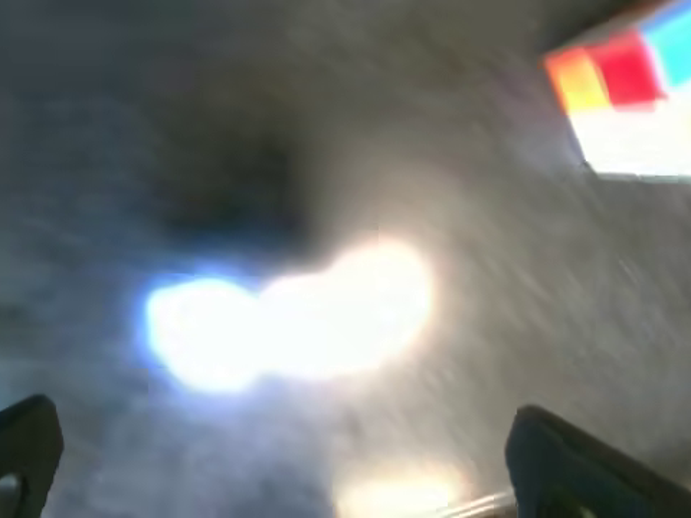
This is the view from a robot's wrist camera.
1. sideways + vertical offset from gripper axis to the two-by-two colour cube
right 0.117 m; up 0.056 m
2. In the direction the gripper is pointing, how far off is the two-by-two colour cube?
about 0.092 m
